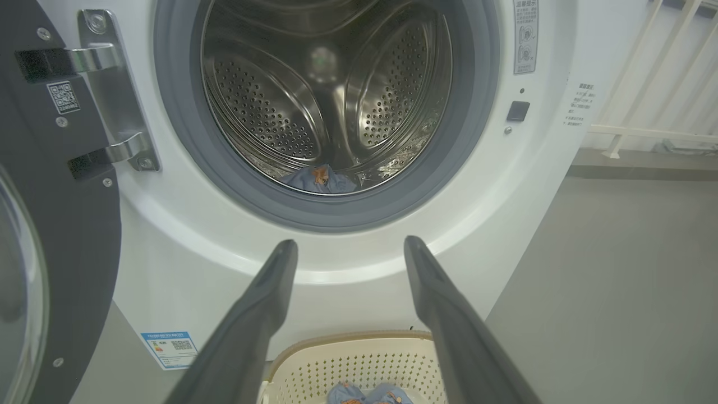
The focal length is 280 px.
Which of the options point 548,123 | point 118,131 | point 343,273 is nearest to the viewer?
point 118,131

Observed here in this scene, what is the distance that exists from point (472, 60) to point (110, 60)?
0.310 meters

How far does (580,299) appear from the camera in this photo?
2.039 ft

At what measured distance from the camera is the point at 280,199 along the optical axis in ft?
1.071

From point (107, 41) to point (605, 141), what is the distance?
1.709 m

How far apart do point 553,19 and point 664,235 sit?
1.045 metres

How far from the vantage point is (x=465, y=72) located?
27.7cm

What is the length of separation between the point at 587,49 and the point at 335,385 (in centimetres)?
52.8

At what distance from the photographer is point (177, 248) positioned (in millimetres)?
300

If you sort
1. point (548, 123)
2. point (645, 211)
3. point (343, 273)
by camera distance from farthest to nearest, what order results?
point (645, 211)
point (343, 273)
point (548, 123)

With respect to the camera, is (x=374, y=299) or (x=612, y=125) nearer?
(x=374, y=299)

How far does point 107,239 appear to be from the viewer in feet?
0.730

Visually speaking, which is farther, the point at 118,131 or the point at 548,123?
the point at 548,123

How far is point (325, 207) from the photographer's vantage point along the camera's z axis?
347 mm

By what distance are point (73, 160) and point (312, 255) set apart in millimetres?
246

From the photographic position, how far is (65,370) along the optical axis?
200 millimetres

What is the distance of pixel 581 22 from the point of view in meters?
0.240

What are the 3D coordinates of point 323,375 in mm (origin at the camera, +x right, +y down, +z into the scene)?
(-50, 268, 408)

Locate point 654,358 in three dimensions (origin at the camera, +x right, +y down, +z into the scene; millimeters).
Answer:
(590, 323, 507)

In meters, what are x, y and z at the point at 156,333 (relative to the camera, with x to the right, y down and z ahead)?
(-0.275, 0.189, 0.371)

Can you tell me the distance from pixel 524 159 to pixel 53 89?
1.376 ft

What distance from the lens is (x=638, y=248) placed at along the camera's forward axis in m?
0.787
